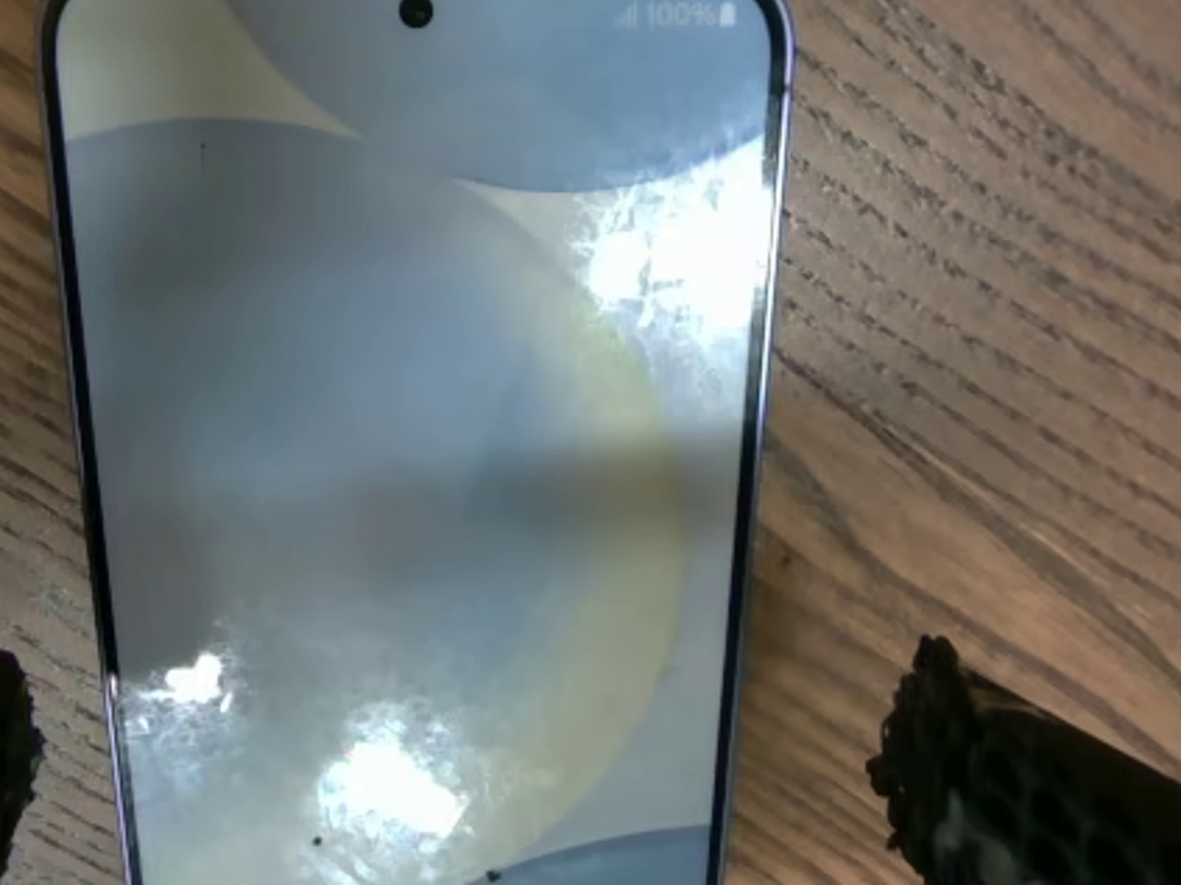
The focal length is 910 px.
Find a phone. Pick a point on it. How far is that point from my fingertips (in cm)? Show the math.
Where the fingertips would meet: pixel (467, 705), depth ≈ 9.5 cm
Phone: pixel (422, 160), depth ≈ 9.1 cm
Ahead = object depth - fingertip depth = 9.1 - 9.5 = -0.4 cm
Right of the fingertips ≈ -0.4 cm
Down from the fingertips ≈ -5.6 cm
Distance = √(ahead² + right² + down²) = √((-0.4)² + (-0.4)² + (-5.6)²) = 5.6 cm
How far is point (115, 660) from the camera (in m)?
0.10
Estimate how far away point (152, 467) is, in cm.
9.8
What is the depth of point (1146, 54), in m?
0.10
